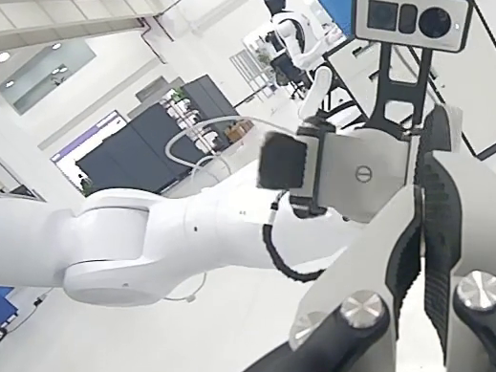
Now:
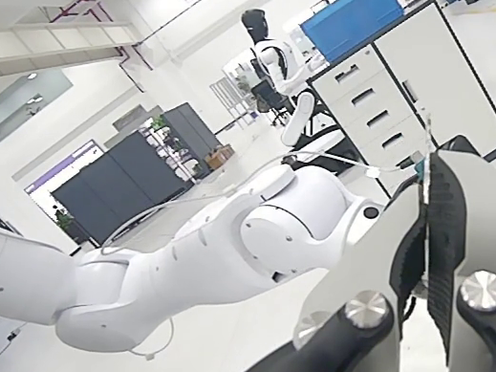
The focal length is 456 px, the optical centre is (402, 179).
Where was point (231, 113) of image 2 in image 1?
[251, 85]
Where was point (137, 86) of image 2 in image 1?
[158, 57]
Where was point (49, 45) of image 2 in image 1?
[72, 15]
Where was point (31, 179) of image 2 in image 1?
[56, 148]
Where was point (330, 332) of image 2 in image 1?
on the gripper
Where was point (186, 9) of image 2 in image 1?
out of view
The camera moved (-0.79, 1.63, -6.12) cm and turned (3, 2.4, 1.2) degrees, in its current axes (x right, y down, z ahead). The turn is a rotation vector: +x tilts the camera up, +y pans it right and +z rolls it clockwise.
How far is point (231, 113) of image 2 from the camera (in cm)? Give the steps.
In image 1: (251, 85)
Lens distortion: small
Without the rotation = (251, 85) rotated by (-3, -2.4, -1.2) degrees = (229, 112)
Parallax in x = 229 − 231 = -2 px, too small to triangulate
Estimated depth ≈ 720.1 cm
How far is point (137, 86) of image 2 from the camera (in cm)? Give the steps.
In image 1: (158, 57)
Lens distortion: too large to triangulate
Estimated depth ≈ 692.5 cm
